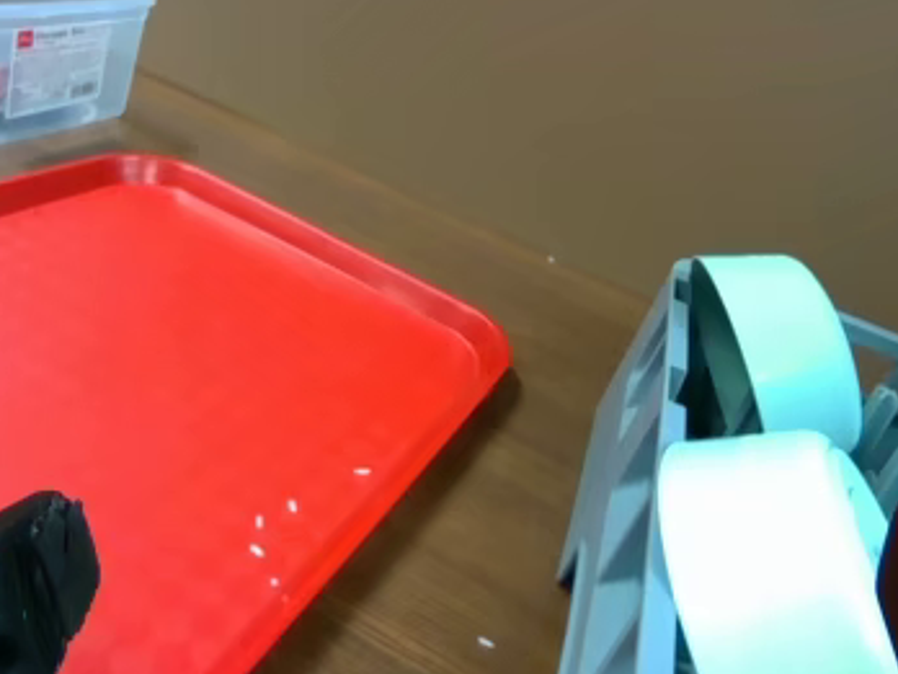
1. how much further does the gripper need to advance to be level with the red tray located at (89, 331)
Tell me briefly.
About 0.274 m.
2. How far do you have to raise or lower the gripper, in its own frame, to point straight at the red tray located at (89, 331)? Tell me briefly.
It's 0.141 m down in the gripper's frame.
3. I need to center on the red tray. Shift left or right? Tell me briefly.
Left for the red tray.
